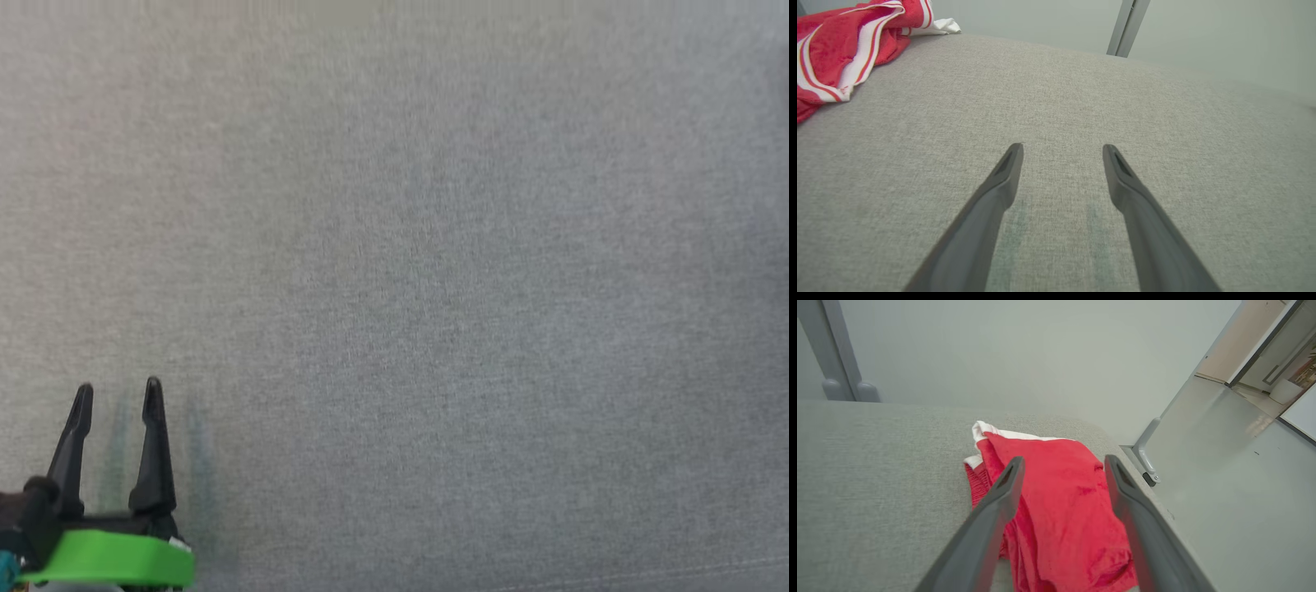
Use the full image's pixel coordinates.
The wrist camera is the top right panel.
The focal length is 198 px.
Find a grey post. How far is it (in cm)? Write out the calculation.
Position in the image: (1127, 26)
Edge pixels: (1115, 23), (1138, 30)
Size in pixels = sqrt((1138 - 1115)**2 + (30 - 23)**2) = 24 px
Actual size ~ 7.7 cm
Distance = focal length * actual size / size in pixels = 198 * 7.7 / 24 = 63.5 cm
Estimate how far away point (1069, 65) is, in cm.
28.5
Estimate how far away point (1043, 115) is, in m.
0.192
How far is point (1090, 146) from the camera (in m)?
0.174
